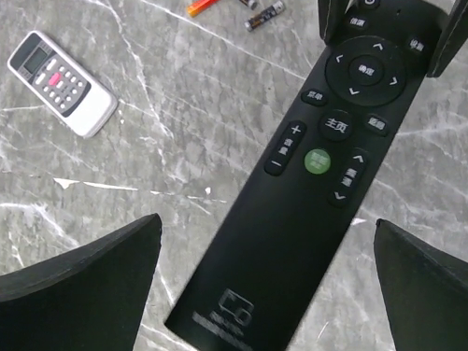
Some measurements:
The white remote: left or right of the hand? left
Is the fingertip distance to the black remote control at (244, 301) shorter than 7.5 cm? yes
